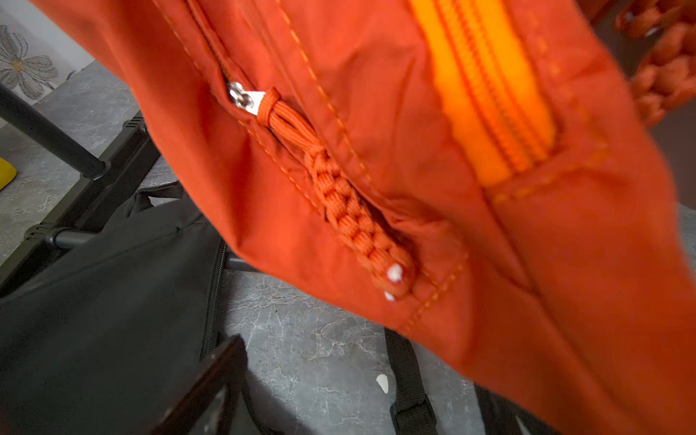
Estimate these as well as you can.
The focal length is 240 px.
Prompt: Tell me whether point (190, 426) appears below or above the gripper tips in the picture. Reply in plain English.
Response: Point (190, 426) appears below the gripper tips in the picture.

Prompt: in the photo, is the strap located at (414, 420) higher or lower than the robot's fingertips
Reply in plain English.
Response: In the photo, the strap located at (414, 420) appears lower than the robot's fingertips.

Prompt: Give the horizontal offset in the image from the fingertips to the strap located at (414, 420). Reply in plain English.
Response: Looks like 1.7 inches right.

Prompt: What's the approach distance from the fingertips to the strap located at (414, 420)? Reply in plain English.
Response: About 1.3 inches.

